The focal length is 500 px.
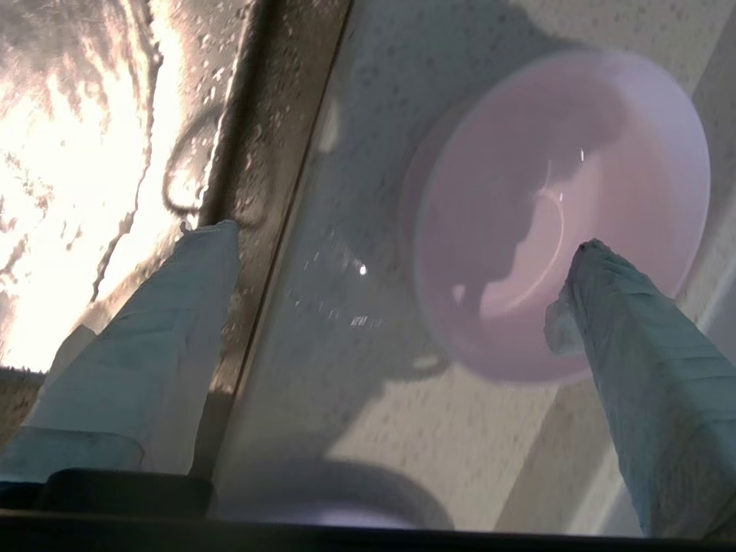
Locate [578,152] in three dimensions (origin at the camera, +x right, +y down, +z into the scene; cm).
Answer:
(9.3, -5.5, 22.0)

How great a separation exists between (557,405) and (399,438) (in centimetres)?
8.7

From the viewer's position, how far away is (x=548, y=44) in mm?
205

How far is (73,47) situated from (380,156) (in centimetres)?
24.7

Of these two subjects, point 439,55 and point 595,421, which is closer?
point 439,55

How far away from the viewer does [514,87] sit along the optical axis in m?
0.198

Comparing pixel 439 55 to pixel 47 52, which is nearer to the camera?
pixel 439 55

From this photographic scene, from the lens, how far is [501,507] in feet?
0.883

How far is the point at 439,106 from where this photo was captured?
200 millimetres

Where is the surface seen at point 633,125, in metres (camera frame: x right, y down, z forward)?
(0.111, -0.063, 0.208)

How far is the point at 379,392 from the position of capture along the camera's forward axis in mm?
235

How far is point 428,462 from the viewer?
250 millimetres

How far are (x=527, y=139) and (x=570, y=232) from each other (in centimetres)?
5.0

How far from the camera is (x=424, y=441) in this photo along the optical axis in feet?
0.810

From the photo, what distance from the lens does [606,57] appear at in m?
0.189

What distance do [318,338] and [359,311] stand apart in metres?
0.022

